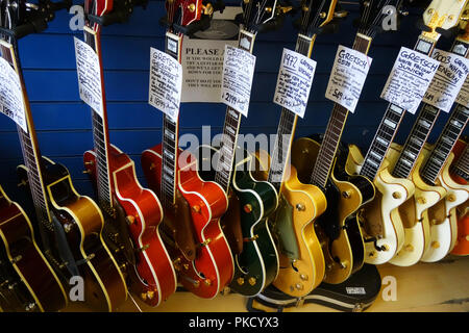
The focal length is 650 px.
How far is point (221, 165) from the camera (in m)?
1.896
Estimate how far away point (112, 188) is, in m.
1.793
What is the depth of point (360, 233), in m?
2.030
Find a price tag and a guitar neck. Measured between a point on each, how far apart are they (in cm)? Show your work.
Price tag: at (89, 76), depth ≈ 160.5 cm
Guitar neck: at (100, 132), depth ≈ 169.7 cm
Gap in the image plane ≈ 13.4 cm
Depth gap = 169.7 - 160.5 = 9.2 cm
Distance = sqrt(gap in the image plane^2 + depth gap^2) = sqrt(13.4^2 + 9.2^2) = 16.3 cm
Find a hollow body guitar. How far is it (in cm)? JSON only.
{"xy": [140, 228], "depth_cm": 179.6}
